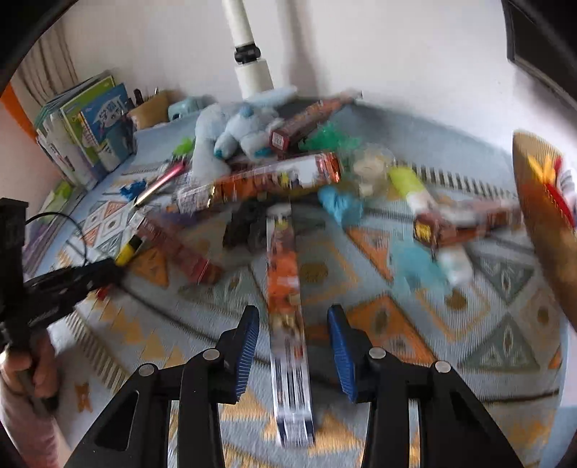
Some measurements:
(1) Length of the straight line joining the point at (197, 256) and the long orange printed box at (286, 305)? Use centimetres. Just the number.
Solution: 8.1
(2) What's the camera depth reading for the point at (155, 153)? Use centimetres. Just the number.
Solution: 35.0
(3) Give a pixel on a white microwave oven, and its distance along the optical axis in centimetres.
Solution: Not visible.
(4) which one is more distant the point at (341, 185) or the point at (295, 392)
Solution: point at (341, 185)
